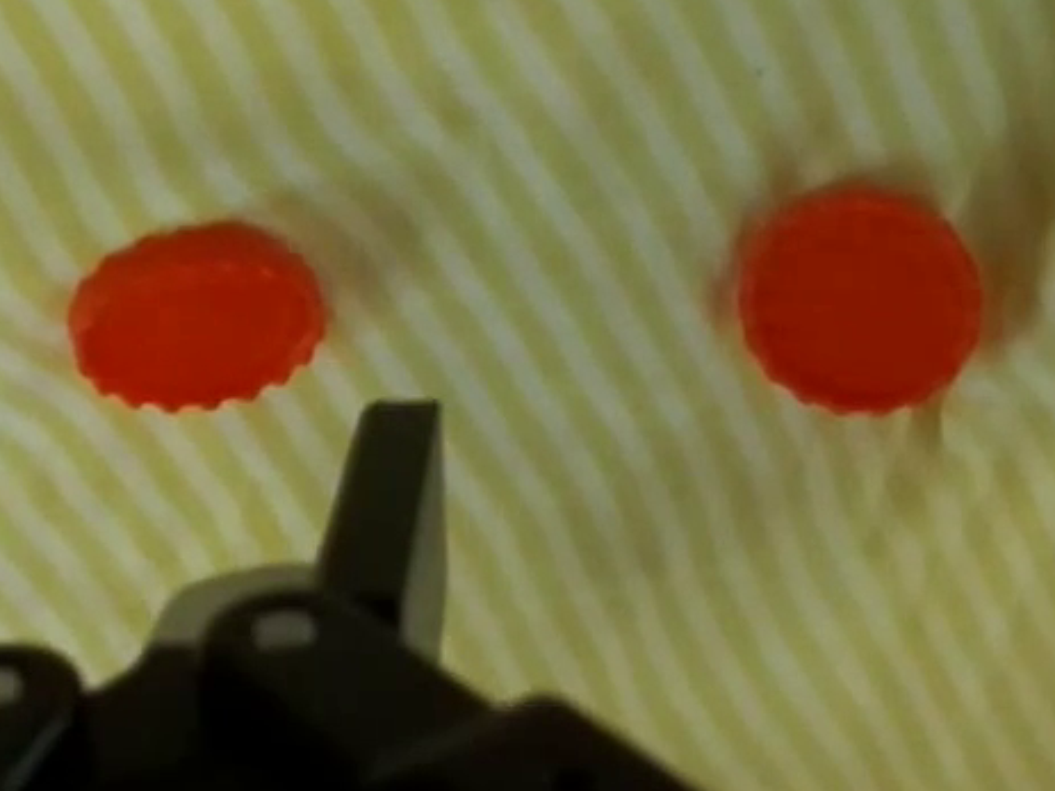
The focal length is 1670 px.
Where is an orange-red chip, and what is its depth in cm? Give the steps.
Pixel: (857, 265)
Edges: (737, 300), (980, 300)
Size in pixels = 980 - 737 = 243 px
Real size ~ 3.1 cm
Depth = focal length * real size / size in pixels = 1670 * 3.1 / 243 = 21.3 cm
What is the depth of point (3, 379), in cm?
21.7
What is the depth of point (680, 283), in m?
0.213
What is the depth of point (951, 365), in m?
0.215
